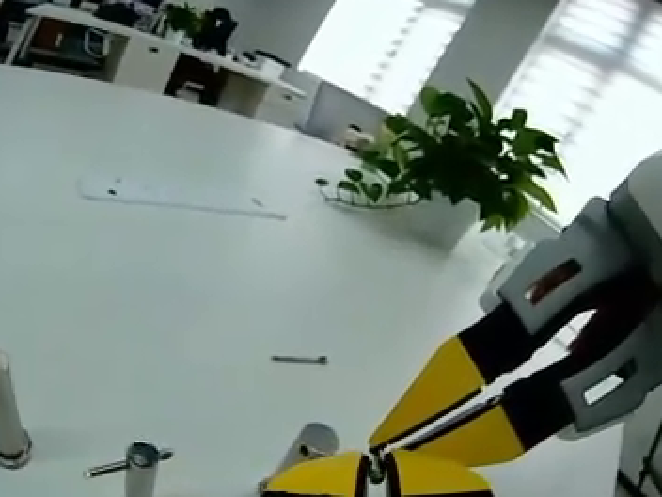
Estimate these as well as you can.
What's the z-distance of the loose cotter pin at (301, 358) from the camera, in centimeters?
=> It's 32.3 centimeters away.
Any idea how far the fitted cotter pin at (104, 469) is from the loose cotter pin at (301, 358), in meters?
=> About 0.217 meters.
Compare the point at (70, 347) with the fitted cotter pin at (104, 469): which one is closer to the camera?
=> The fitted cotter pin at (104, 469), it seems.
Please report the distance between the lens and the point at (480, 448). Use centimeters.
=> It's roughly 11.5 centimeters from the lens.
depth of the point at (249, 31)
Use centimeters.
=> Its depth is about 521.2 centimeters.
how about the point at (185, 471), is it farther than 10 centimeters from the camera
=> Yes
